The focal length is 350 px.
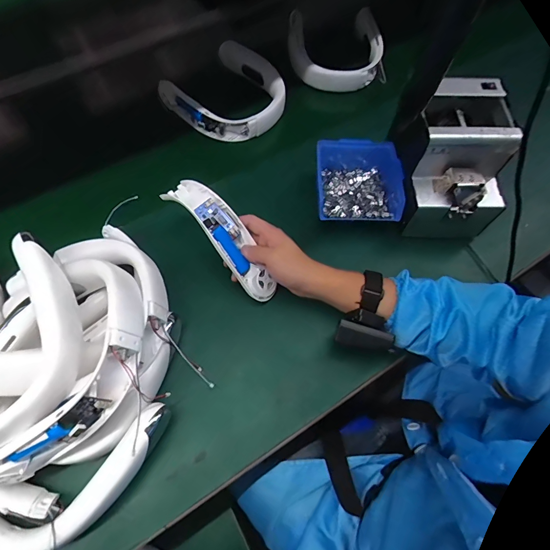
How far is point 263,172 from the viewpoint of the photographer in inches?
23.54

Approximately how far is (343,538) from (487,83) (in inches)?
25.07

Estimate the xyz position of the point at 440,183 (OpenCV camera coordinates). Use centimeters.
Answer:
(23.6, -13.0, 50.2)

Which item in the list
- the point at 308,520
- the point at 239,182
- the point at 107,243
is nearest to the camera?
the point at 107,243

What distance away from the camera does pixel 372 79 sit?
0.718m

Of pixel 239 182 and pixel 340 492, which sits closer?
pixel 340 492

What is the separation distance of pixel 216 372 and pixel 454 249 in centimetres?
41.3

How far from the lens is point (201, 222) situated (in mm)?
454

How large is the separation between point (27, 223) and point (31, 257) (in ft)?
1.536

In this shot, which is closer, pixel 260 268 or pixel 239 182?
pixel 260 268

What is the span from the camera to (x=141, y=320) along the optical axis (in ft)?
1.245

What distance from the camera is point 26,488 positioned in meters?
0.376

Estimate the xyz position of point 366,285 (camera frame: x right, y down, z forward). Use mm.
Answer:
(116, 13, 448)

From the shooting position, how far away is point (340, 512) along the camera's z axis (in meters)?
0.473

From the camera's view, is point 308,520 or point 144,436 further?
point 308,520

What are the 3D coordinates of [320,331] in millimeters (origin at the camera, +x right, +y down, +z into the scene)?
(62, 78, 482)

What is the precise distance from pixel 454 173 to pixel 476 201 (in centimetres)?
4.9

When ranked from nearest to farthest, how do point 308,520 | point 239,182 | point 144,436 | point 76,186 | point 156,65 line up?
1. point 144,436
2. point 308,520
3. point 239,182
4. point 76,186
5. point 156,65

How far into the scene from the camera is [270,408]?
0.455m

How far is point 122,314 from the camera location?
1.189 ft

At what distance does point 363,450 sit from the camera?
1.799 feet

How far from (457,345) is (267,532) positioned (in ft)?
1.320

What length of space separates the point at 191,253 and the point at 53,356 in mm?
220
